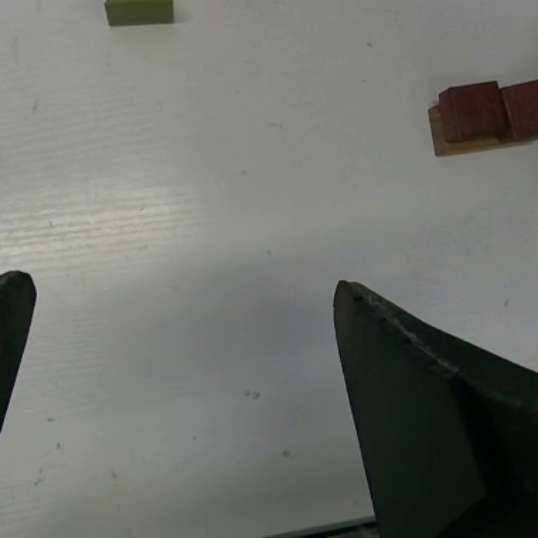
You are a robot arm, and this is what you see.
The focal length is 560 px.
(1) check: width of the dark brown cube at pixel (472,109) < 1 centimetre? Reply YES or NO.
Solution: NO
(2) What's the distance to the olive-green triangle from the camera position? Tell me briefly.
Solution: It's about 30.7 centimetres away.
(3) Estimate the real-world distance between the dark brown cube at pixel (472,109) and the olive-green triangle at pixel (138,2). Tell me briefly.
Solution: 19.6 centimetres
